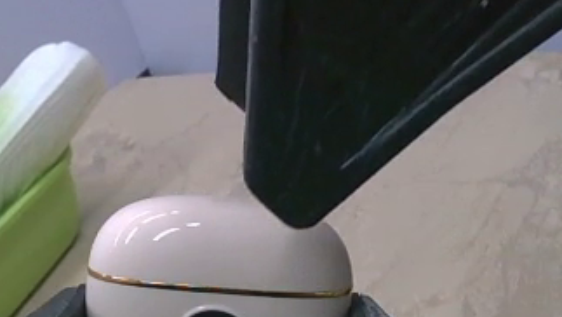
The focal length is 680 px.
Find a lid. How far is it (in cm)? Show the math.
Pixel: (218, 244)
Opposite edges: (96, 236), (346, 253)
Size in pixels = √((346 - 96)² + (253 - 236)²) = 251 px
True size ≈ 5.0 cm
Distance = focal length · true size / size in pixels = 680 · 5.0 / 251 = 13.5 cm
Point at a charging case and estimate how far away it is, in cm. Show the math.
Pixel: (218, 302)
Opposite edges: (85, 298), (345, 316)
Size in pixels = √((345 - 85)² + (316 - 298)²) = 261 px
True size ≈ 5.1 cm
Distance = focal length · true size / size in pixels = 680 · 5.1 / 261 = 13.3 cm
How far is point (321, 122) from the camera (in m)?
0.09
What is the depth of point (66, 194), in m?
0.58
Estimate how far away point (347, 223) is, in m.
0.51
